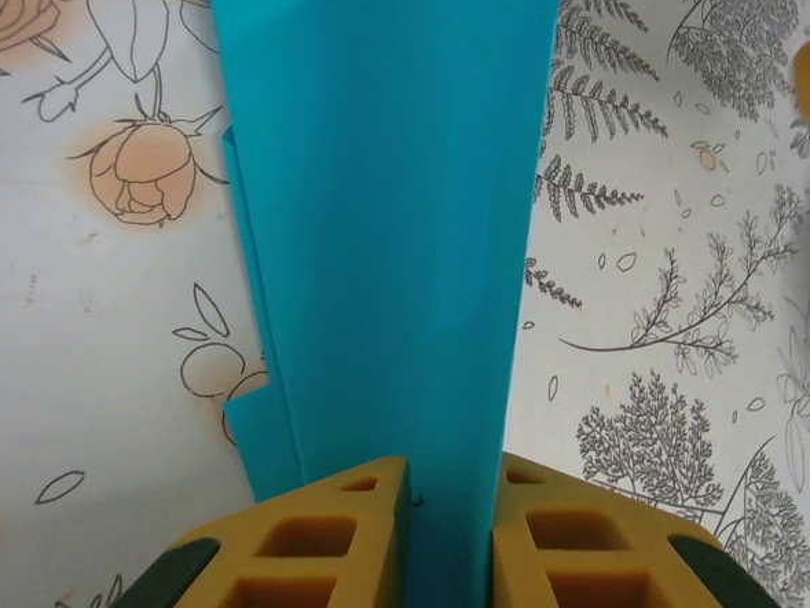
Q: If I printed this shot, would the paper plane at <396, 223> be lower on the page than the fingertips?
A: no
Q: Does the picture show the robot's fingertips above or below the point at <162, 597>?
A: above
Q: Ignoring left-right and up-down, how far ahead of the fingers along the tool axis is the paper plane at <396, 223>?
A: ~0.7 inches
